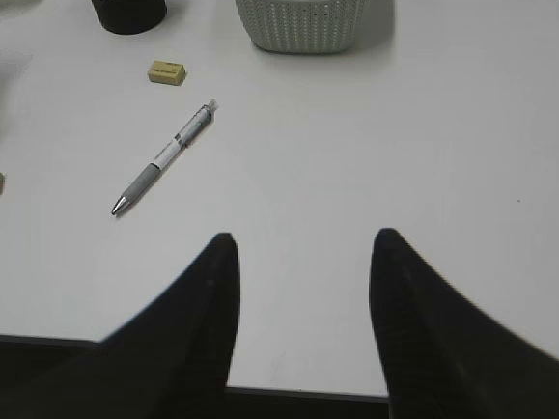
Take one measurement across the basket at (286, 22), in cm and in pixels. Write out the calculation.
Physical size ≈ 13.1 cm
Edges: (237, 4), (367, 4)
Size in pixels = 367 − 237 = 130 px
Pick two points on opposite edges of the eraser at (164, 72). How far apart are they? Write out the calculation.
Physical size ≈ 3.7 cm
Edges: (149, 70), (185, 75)
Size in pixels = √((185 − 149)² + (75 − 70)²) = 36 px
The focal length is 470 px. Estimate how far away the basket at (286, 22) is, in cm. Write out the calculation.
Distance from the camera = focal length × physical size ÷ size in pixels = 470 × 13.1 ÷ 130 = 47.4 cm
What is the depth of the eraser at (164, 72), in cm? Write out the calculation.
Distance from the camera = focal length × physical size ÷ size in pixels = 470 × 3.7 ÷ 36 = 48.3 cm
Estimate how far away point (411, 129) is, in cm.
44.9
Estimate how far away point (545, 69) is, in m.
0.495
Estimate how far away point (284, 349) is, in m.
0.328
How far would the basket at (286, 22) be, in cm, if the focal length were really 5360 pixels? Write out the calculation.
Distance from the camera = focal length × physical size ÷ size in pixels = 5360 × 13.1 ÷ 130 = 540.1 cm
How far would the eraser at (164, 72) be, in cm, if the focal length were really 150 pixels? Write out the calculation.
Distance from the camera = focal length × physical size ÷ size in pixels = 150 × 3.7 ÷ 36 = 15.4 cm
